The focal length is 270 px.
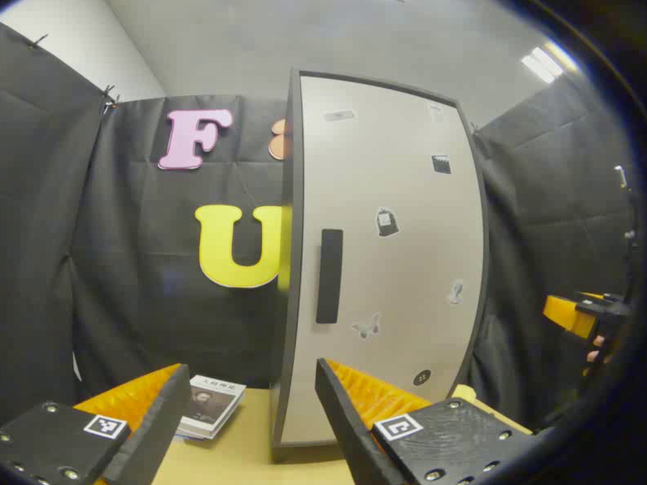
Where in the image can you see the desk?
(238, 483)

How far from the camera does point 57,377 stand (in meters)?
0.436

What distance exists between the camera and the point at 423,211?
0.452 metres

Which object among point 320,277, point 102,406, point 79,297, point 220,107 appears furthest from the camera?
point 220,107

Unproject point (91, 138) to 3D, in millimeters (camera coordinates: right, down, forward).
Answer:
(-1041, -584, 765)

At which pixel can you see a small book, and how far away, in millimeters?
[212,406], 556 millimeters

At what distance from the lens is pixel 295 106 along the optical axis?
1.445 ft

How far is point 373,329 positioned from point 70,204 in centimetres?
116.5

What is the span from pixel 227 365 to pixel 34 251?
0.918 meters

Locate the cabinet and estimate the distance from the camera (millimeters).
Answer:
(377,255), 420 millimeters

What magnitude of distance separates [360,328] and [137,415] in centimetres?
37.5

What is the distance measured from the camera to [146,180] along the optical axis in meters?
0.900

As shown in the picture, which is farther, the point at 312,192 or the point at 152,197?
the point at 152,197

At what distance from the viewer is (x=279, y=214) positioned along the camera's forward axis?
105.3 cm

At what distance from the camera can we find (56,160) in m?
0.569

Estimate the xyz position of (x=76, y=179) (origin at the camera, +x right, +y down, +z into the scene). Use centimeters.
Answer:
(-100.6, -31.9, 69.5)

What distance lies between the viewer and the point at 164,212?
36.05 inches

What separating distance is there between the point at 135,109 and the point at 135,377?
1.523m

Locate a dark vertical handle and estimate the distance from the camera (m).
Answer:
(330, 276), 0.390 m

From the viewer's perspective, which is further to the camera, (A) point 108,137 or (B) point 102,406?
(A) point 108,137

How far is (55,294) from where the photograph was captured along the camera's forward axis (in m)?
0.549
